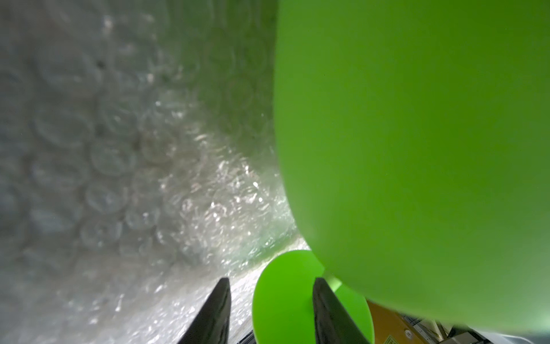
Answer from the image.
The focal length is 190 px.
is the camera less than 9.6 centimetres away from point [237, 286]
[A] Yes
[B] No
B
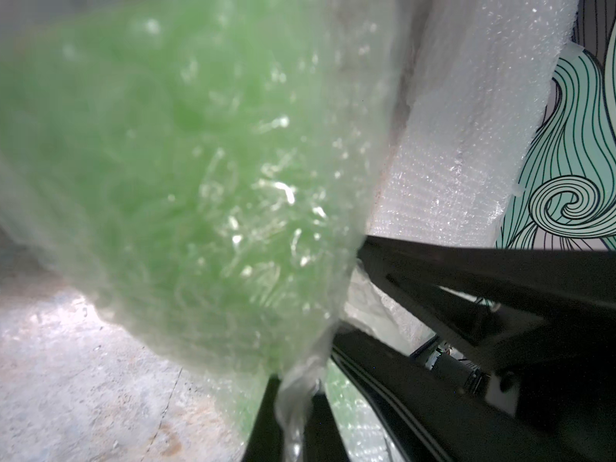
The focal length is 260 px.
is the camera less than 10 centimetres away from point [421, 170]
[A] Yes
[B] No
B
